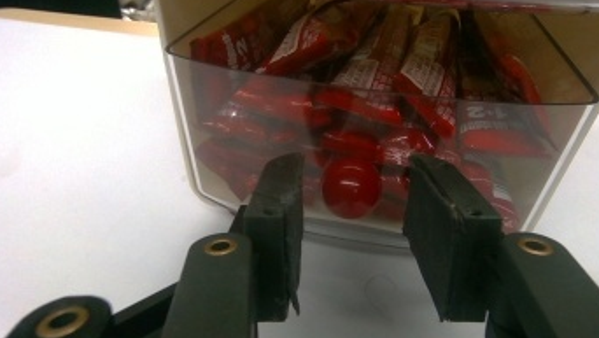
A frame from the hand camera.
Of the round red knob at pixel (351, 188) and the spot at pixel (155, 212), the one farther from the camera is the spot at pixel (155, 212).
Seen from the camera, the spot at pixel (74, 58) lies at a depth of 29.8cm.
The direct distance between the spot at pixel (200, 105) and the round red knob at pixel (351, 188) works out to 5.8cm.
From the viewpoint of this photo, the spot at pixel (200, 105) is 12.5cm away.
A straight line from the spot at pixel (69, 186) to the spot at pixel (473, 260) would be 18.5cm long.
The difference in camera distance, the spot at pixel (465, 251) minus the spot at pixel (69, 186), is -11.8cm.
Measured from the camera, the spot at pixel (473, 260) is 7.1cm away.
